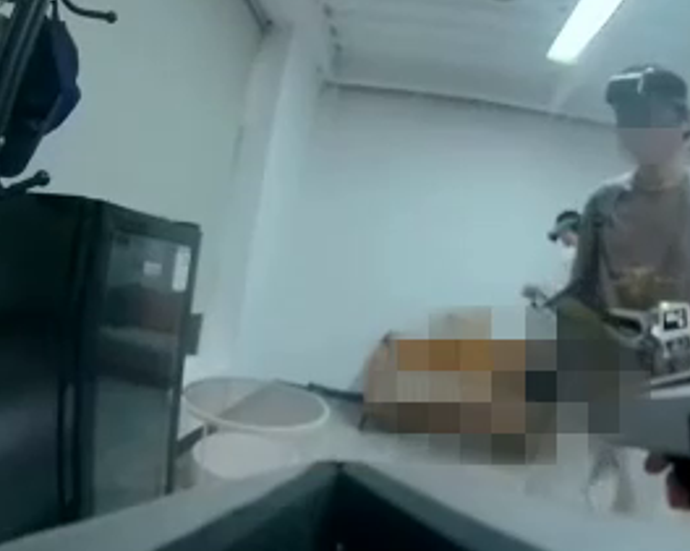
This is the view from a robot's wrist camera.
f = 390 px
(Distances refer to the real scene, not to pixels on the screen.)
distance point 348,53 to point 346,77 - 0.20m
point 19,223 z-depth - 0.55m
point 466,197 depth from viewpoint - 3.04m
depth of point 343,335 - 3.07m
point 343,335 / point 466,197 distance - 1.46m
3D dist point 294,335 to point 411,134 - 1.89m
